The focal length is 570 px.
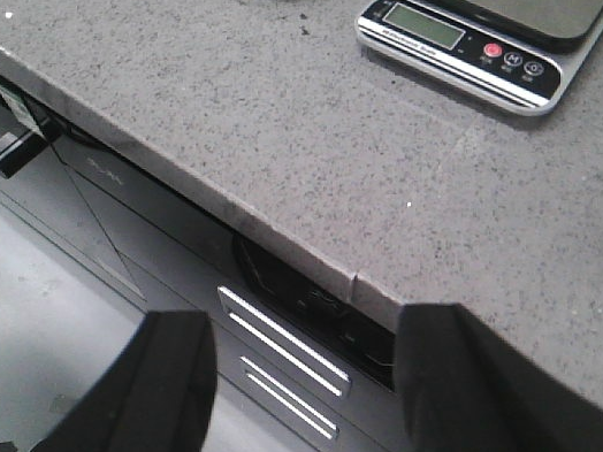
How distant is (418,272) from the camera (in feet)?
1.065

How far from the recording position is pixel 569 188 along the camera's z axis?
353mm

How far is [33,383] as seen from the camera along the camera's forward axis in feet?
3.933

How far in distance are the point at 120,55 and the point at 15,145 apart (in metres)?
0.323

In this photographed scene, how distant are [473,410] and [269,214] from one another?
10.37 inches

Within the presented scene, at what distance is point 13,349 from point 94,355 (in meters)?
0.178

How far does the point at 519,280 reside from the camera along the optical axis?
32.3 cm

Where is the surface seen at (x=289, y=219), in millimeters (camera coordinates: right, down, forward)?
(-7, -4, 341)

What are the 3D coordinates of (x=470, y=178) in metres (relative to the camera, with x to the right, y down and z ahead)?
(0.105, -0.030, 0.356)

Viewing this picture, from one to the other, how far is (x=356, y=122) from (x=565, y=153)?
0.135m

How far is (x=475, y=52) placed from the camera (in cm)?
38.0

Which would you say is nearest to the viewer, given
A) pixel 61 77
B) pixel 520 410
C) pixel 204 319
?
pixel 520 410

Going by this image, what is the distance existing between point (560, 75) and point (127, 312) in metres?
1.094

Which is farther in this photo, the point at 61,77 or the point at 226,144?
the point at 61,77

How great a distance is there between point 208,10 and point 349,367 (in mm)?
328

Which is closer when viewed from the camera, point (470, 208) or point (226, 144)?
point (470, 208)

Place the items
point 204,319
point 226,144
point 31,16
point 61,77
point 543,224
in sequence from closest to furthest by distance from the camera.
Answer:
point 204,319 < point 543,224 < point 226,144 < point 61,77 < point 31,16

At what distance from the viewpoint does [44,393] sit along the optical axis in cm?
118.9

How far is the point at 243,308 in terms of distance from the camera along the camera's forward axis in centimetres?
59.0

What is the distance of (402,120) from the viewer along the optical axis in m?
0.379

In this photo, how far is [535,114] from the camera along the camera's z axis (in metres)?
0.358

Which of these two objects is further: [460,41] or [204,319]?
[460,41]

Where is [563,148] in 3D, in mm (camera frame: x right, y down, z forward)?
(168, -50, 367)
